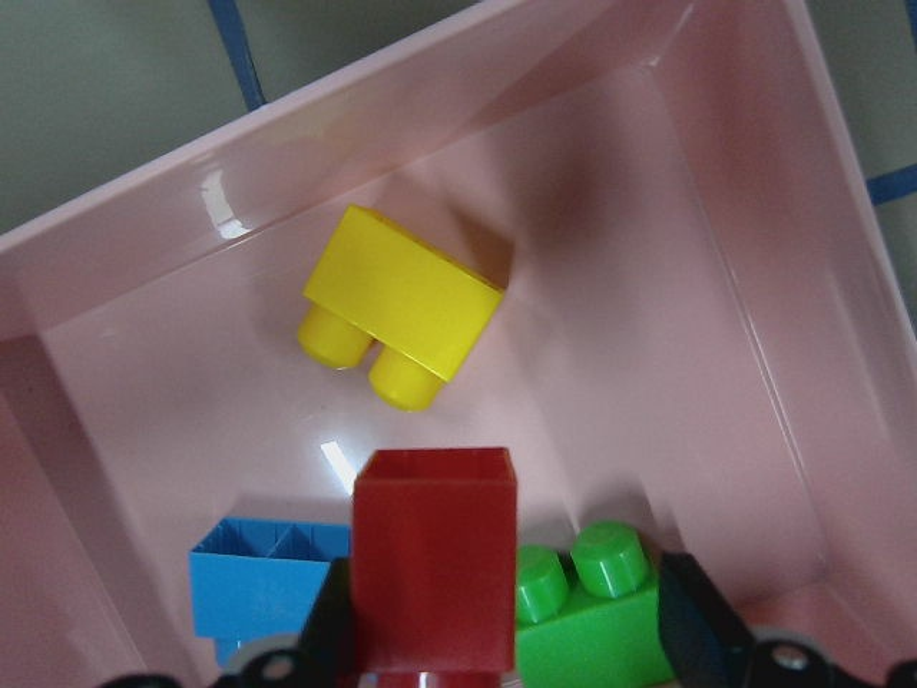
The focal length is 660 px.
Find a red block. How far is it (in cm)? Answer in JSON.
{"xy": [434, 509], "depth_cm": 14.1}
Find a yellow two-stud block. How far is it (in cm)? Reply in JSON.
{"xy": [380, 285], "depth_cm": 23.7}
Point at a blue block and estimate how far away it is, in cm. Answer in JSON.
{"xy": [260, 572], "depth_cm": 25.6}
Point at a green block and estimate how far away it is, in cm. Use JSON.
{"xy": [588, 627], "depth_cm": 24.7}
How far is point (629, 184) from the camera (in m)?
0.25
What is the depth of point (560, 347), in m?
0.26
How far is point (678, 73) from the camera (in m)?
0.22
